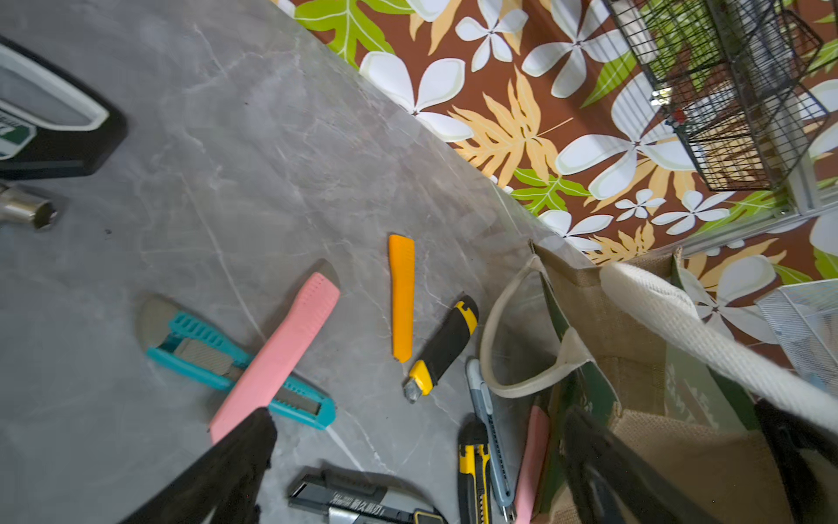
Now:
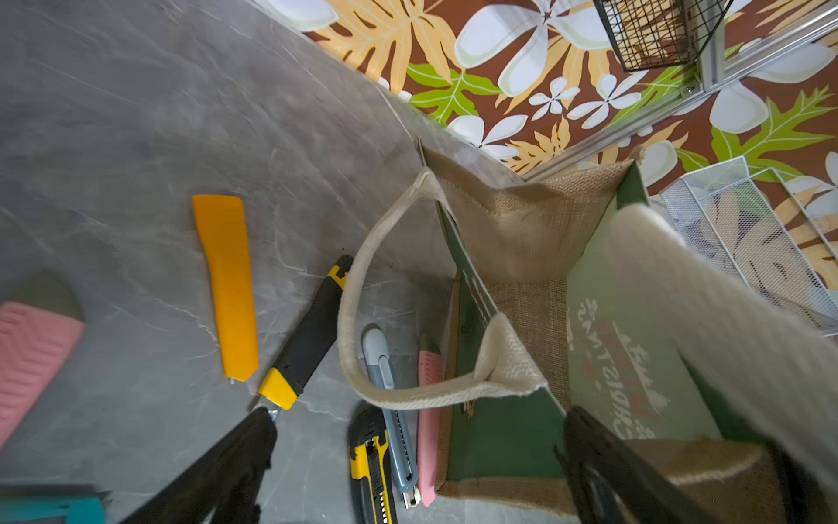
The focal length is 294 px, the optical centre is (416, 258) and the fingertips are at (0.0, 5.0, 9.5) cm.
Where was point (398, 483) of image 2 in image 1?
[497, 496]
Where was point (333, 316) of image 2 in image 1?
[461, 335]
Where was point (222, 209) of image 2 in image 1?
[404, 244]
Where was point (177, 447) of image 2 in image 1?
[365, 392]
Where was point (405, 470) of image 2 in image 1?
[504, 486]
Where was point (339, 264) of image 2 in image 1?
[463, 301]
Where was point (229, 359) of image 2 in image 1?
[396, 343]
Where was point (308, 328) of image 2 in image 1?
[442, 339]
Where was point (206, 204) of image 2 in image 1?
[396, 240]
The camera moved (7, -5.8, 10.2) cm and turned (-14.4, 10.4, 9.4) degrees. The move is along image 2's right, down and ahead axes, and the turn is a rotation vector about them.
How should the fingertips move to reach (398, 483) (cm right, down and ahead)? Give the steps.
In image 1: (497, 496)
Lens distortion: small
With the camera's turn undone = (497, 496) rotated by (14.4, -10.4, -9.4) degrees = (460, 378)
Shift in y = 378 - 483 = -105 px
Pixels from centre = 378 - 258 = 120 px
Depth = (focal length · move down - pixels from centre · move ahead) / shift = (294 · (-5.8) - 120 · 10.2) / (-105) = (-1705.2 - 1224) / (-105) = -2929.2 / (-105) = 27.9 cm
Right of the camera ≈ -1.8 cm
Down from the camera ≈ 20.0 cm
Offset = (right, down, depth) - fingertips = (-1.8, 20.0, 27.9) - (0.0, 5.0, 9.5) = (-1.8, 15.0, 18.4) cm
Would the fingertips close on that exact spot? no
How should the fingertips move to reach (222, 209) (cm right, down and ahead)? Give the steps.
In image 1: (404, 244)
Lens distortion: small
With the camera's turn undone = (404, 244) rotated by (14.4, -10.4, -9.4) degrees = (339, 173)
Shift in x = 339 - 222 = 117 px
Pixels from centre = 339 - 416 = -77 px
Depth = (focal length · move right - pixels from centre · move ahead) / shift = (294 · 7 - (-77) · 10.2) / 117 = (2058 - (-785.4)) / 117 = 2843.4 / 117 = 24.3 cm
Right of the camera ≈ -16.1 cm
Down from the camera ≈ -3.8 cm
Offset = (right, down, depth) - fingertips = (-16.1, -3.8, 24.3) - (0.0, 5.0, 9.5) = (-16.1, -8.8, 14.8) cm
Would the fingertips close on that exact spot? no
